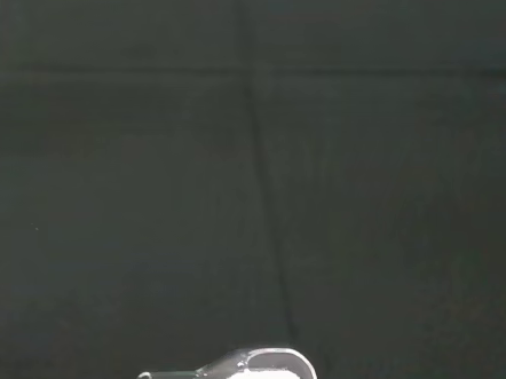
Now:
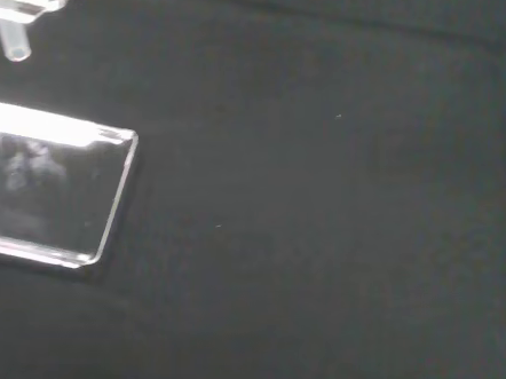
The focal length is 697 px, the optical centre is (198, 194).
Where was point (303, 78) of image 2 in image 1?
[97, 113]
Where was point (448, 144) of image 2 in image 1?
[215, 144]
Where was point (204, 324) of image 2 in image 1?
[30, 302]
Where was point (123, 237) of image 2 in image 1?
out of view
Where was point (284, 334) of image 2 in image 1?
[98, 297]
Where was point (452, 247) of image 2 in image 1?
[225, 214]
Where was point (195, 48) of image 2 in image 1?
[4, 104]
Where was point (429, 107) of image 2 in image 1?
[199, 120]
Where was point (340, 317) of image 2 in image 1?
[142, 277]
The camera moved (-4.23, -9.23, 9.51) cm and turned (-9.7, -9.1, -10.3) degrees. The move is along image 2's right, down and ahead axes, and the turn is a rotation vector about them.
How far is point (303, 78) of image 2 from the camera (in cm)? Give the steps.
Same point in image 1: (97, 113)
Lens distortion: small
Corrected for the turn = (97, 113) rotated by (9.7, 9.1, 10.3) degrees = (234, -16)
Disparity in y = -16 - 78 = -94 px
Pixels from centre = -16 - 194 = -210 px
Depth = (focal length * move down - pixels from centre * move ahead) / disparity = (697 * (-9.23) - (-210) * 9.51) / (-94) = (-6433.31 - (-1997.1)) / (-94) = -4436.21 / (-94) = 47.2 cm
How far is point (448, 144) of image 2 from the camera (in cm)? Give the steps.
Same point in image 1: (215, 144)
Lens distortion: small
Corrected for the turn = (215, 144) rotated by (9.7, 9.1, 10.3) degrees = (349, 35)
Disparity in y = 35 - 144 = -109 px
Pixels from centre = 35 - 194 = -159 px
Depth = (focal length * move down - pixels from centre * move ahead) / disparity = (697 * (-9.23) - (-159) * 9.51) / (-109) = (-6433.31 - (-1512.09)) / (-109) = -4921.22 / (-109) = 45.1 cm
